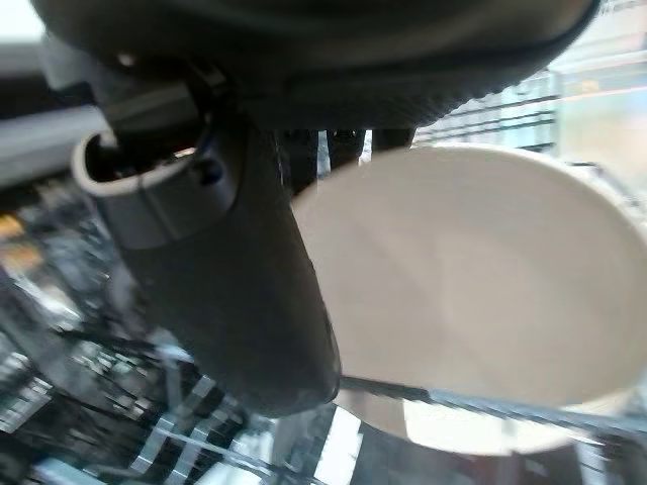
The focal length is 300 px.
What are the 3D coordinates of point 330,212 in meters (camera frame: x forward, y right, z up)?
(0.138, 0.003, 0.018)

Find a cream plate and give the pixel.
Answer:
(475, 283)

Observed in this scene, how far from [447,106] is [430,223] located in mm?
71

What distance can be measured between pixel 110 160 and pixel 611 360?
0.202 meters

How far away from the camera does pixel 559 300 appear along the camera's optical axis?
0.443ft

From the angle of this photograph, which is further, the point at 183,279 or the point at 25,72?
the point at 25,72

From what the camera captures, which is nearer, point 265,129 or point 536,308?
point 265,129

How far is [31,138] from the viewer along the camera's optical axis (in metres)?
0.133

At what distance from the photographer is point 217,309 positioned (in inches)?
2.54

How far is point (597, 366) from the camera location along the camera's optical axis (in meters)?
0.142

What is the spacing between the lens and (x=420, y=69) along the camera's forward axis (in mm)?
50

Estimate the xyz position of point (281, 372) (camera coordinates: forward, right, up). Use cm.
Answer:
(8.2, -1.1, -3.2)

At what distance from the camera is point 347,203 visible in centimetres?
13.5

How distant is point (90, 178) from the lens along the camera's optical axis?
0.049m

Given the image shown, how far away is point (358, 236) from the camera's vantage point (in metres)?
0.139

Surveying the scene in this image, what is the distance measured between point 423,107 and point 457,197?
0.071 meters

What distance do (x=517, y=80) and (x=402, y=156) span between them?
0.229ft
